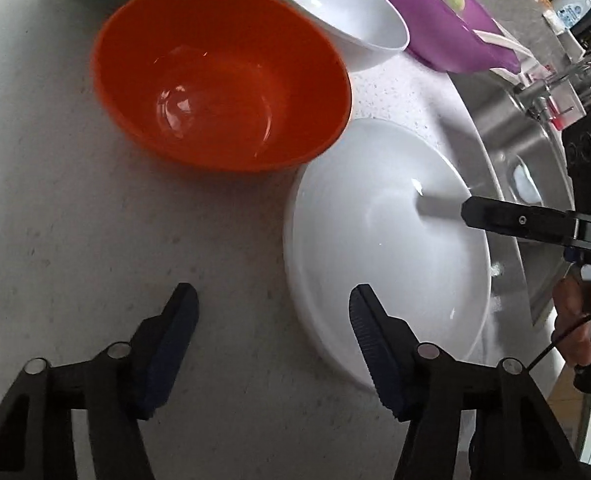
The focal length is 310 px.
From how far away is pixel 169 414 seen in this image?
9.5cm

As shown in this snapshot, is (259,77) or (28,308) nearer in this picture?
(28,308)

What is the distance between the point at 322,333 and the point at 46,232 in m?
0.12

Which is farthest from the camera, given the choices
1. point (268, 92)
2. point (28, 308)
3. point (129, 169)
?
point (268, 92)

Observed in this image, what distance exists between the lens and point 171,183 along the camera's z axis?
0.12m

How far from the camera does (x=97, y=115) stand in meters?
0.11

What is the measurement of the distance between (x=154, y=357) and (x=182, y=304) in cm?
2.8

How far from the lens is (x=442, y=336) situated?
0.524ft

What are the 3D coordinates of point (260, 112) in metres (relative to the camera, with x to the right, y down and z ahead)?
(-0.019, -0.070, 0.156)

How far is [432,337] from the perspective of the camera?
15.9cm

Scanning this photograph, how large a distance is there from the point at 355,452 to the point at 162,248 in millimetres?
135

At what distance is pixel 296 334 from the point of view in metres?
0.13

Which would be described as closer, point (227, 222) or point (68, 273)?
point (68, 273)

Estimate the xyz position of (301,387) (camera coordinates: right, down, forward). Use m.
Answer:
(0.003, 0.065, 0.122)

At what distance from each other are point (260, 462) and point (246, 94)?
185mm

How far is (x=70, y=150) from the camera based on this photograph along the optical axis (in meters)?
0.10

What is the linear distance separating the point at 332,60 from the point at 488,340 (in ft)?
0.79

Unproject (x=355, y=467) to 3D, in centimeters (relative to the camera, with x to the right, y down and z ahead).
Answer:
(3.2, 11.8, 12.2)

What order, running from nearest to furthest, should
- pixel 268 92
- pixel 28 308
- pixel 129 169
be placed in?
pixel 28 308 → pixel 129 169 → pixel 268 92

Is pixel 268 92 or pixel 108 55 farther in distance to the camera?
pixel 268 92

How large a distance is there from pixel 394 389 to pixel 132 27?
7.09 inches

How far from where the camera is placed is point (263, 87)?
0.523 ft

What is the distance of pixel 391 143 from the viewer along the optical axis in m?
0.17
